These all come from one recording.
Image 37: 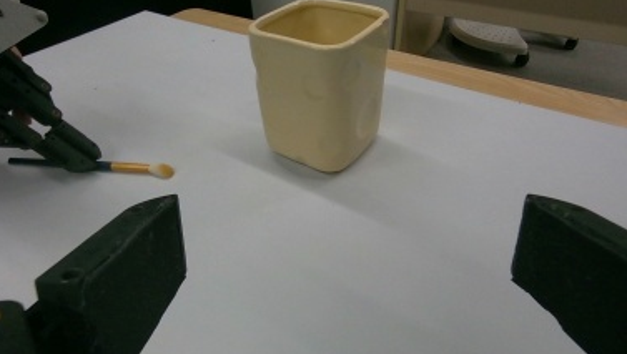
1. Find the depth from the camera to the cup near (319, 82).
23.4 centimeters.
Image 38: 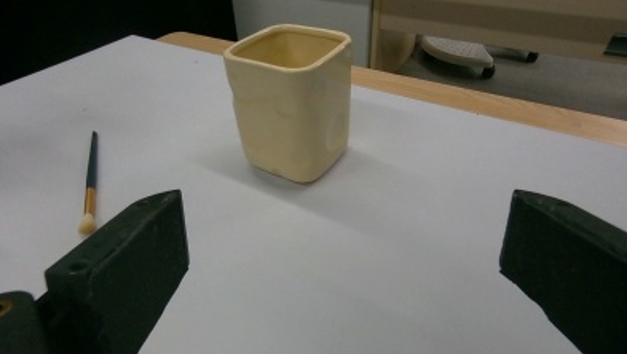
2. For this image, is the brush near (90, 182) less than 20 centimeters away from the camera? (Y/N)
N.
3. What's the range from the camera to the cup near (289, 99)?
24.5 centimeters.
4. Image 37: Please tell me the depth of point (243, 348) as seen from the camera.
19.5 centimeters.
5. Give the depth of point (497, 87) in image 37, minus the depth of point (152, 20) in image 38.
-106.6 centimeters.
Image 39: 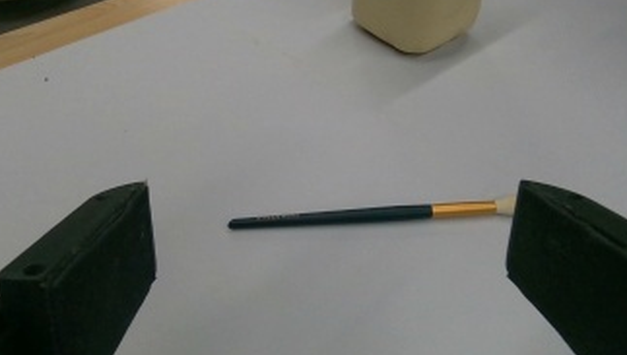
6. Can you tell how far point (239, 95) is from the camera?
29.7 centimeters.
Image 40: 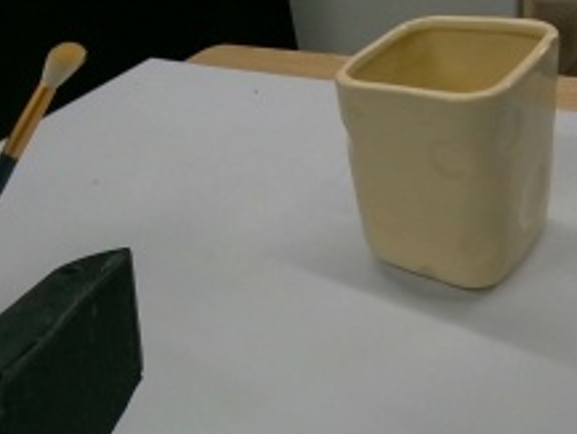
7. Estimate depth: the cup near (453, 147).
23.0 centimeters.
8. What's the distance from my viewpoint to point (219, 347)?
29.2 centimeters.
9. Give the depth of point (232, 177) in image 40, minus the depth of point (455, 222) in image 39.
19.6 centimeters.
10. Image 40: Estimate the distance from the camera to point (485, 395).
23.4 centimeters.
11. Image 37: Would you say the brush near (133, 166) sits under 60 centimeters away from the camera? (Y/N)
Y.
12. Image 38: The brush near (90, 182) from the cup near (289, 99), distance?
20.8 centimeters.
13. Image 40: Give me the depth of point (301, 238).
35.0 centimeters.
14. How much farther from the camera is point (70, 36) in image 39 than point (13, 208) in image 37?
9.3 centimeters.
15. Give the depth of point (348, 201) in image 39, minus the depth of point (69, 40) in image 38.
-102.8 centimeters.
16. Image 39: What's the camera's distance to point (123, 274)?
8.0 centimeters.
